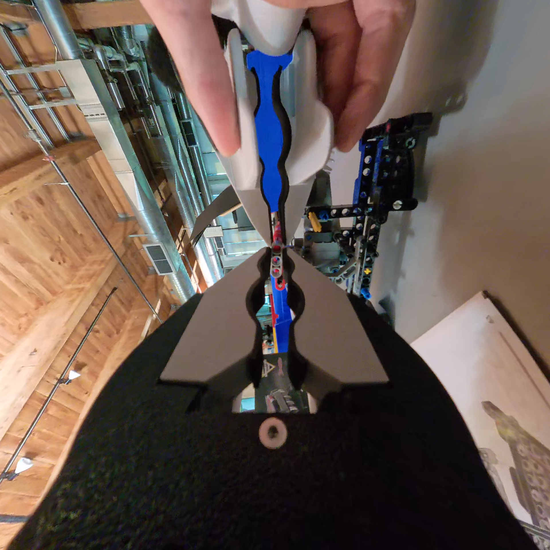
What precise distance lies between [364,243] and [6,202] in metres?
3.14

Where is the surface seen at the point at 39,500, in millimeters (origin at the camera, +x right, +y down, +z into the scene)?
(-2453, 2355, 2408)

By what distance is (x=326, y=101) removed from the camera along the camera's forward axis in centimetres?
11.9

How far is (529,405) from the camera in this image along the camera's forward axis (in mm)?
88

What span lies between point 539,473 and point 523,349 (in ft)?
0.15

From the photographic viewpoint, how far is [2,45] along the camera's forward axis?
2.48m

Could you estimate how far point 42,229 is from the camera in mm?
2727

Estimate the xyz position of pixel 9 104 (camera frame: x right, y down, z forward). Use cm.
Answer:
(-286.3, -183.6, 248.4)

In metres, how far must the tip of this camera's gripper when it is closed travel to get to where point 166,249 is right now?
4.35

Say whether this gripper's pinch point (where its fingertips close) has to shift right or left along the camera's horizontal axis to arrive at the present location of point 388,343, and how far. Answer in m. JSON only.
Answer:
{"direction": "right", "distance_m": 0.037}

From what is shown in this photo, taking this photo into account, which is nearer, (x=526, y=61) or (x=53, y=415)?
(x=526, y=61)

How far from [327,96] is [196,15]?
0.07 meters

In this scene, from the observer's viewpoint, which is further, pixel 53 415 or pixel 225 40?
pixel 53 415

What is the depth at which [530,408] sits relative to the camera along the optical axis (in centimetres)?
8.8

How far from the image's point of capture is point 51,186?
288.1 centimetres

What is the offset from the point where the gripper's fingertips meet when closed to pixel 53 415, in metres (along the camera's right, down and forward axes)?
(-2.536, 1.623, 2.495)

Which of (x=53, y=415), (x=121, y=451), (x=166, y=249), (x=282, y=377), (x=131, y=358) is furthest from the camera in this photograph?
(x=166, y=249)

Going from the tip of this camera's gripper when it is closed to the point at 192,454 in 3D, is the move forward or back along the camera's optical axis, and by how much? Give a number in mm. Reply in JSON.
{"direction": "back", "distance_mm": 106}

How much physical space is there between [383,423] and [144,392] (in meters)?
0.06

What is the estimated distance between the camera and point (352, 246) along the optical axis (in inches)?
6.78

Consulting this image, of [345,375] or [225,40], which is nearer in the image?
[345,375]

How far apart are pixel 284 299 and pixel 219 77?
15.91 inches

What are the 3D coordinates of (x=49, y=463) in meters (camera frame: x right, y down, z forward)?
(-2.494, 2.080, 2.548)

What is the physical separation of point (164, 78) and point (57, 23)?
385.7 cm

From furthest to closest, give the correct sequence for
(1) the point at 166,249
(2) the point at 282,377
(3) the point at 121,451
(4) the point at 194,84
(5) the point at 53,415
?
(1) the point at 166,249
(5) the point at 53,415
(2) the point at 282,377
(4) the point at 194,84
(3) the point at 121,451

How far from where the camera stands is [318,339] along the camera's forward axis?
3.02 inches

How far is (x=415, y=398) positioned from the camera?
0.198ft
